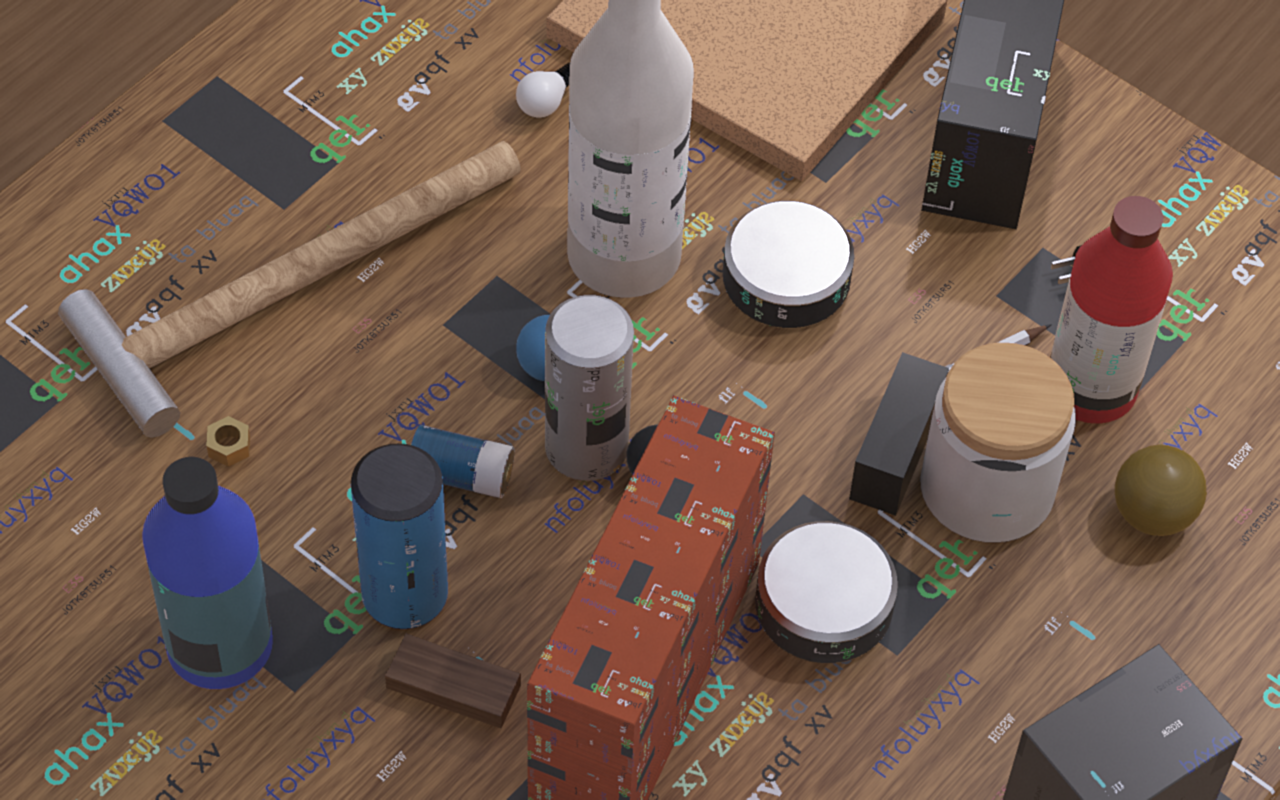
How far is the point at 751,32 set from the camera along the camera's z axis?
6.713 ft

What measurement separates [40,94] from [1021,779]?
6.186 feet

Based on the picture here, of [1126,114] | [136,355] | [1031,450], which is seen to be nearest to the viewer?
[1031,450]

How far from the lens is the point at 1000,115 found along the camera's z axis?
191.4 cm

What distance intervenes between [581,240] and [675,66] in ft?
0.562

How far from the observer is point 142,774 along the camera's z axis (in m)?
1.741

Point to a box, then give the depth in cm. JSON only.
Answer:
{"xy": [992, 110], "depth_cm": 191.6}

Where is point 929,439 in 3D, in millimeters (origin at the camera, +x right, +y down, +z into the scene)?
(179, 24, 1821)

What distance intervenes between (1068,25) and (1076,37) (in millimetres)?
19

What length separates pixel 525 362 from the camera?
1.882 meters

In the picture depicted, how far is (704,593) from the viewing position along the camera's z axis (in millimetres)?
1670

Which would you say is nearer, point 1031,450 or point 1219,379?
point 1031,450

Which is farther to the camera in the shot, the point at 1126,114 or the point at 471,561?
the point at 1126,114

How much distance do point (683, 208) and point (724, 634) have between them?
291 millimetres

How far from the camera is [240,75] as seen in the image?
204.0cm

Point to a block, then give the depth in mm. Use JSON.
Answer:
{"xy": [453, 680], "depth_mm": 1763}

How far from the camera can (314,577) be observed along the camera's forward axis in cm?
181.9

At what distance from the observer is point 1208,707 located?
1602 millimetres

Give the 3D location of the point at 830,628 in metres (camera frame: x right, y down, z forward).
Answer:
(0.114, 0.137, 1.769)
